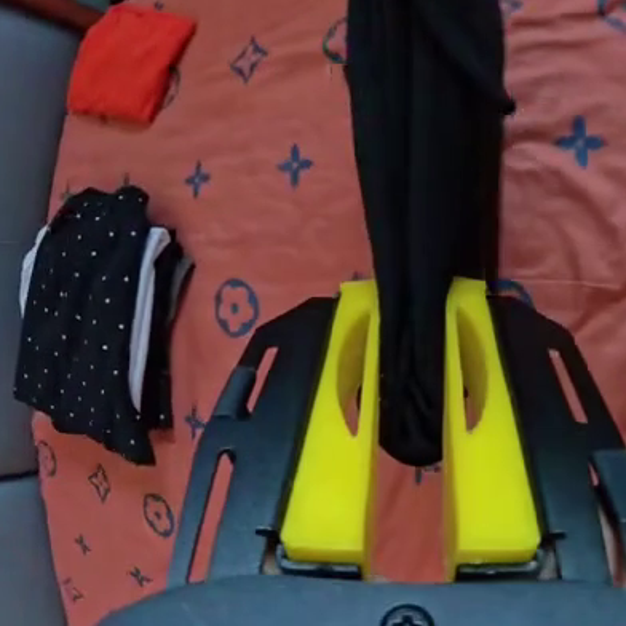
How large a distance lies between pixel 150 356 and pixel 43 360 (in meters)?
0.183

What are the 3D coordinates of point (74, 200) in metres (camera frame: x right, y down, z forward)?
(-0.360, -0.159, 0.616)

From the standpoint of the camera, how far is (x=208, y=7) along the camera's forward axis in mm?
582

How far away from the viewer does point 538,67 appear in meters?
0.347

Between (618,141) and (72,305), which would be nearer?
(618,141)

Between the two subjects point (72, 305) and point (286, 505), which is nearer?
point (286, 505)

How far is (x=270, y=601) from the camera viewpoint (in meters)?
0.053

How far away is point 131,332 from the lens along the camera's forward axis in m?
0.546

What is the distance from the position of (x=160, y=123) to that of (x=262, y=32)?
0.672 ft

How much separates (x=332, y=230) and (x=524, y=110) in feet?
0.755

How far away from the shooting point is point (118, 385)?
535 millimetres

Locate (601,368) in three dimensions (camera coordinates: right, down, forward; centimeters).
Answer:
(24.6, 5.2, 33.4)

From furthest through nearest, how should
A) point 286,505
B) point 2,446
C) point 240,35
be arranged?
point 2,446 → point 240,35 → point 286,505

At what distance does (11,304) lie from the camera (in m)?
0.748

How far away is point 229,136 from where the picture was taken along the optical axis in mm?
551

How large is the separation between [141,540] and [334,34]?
0.767 m

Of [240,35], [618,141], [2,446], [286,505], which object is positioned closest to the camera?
[286,505]

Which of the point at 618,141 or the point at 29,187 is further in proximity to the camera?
the point at 29,187

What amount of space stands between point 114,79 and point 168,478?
2.019 ft

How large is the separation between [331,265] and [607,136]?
303 mm

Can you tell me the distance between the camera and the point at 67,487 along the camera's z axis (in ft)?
2.453

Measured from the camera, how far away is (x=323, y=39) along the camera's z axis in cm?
47.6

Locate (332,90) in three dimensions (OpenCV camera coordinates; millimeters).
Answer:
(16, -251, 470)
